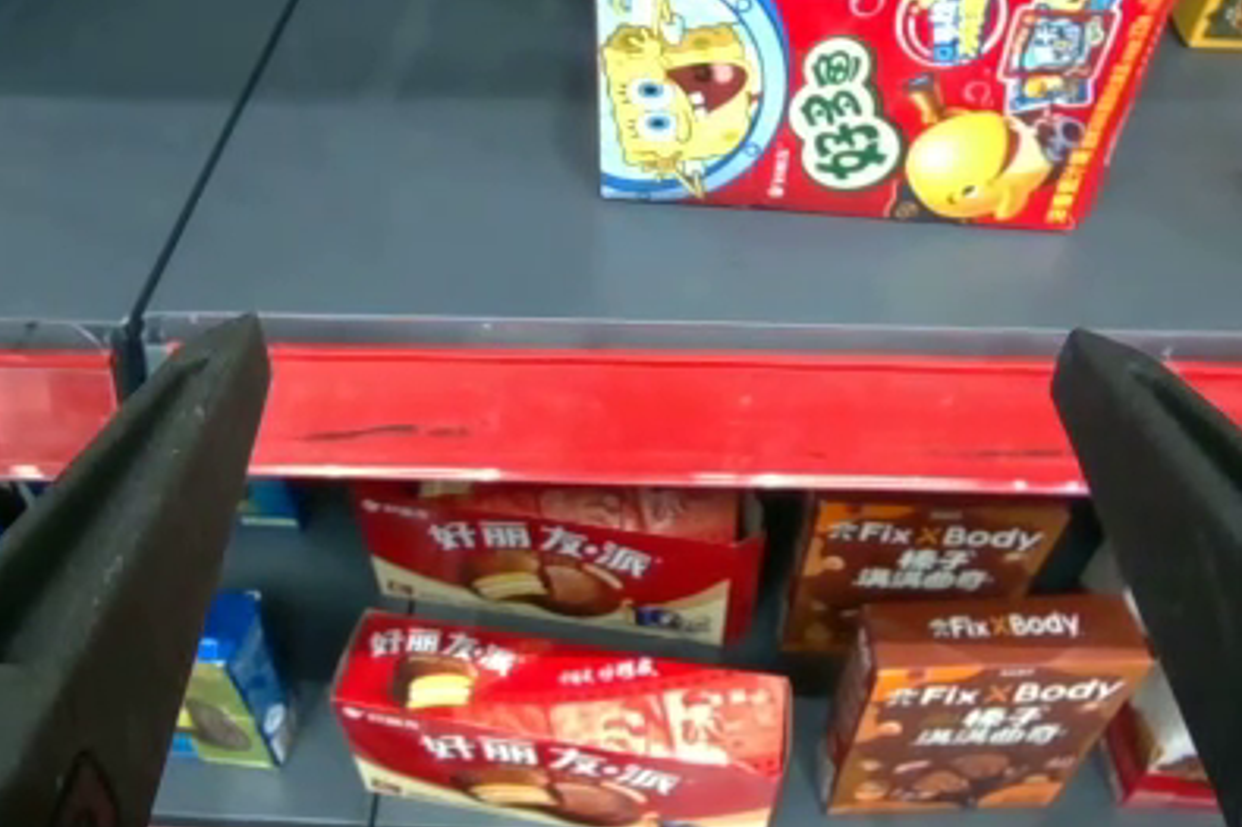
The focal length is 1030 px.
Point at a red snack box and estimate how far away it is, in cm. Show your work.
Position in the image: (617, 558)
Edge pixels: (372, 551), (759, 569)
Apparent span = √((759 − 372)² + (569 − 551)²) = 387 px
True span ≈ 27.5 cm
Depth = focal length × true span / apparent span = 1030 × 27.5 / 387 = 73.2 cm
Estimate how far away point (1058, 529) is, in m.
0.635
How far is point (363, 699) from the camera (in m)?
0.637
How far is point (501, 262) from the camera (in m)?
0.325
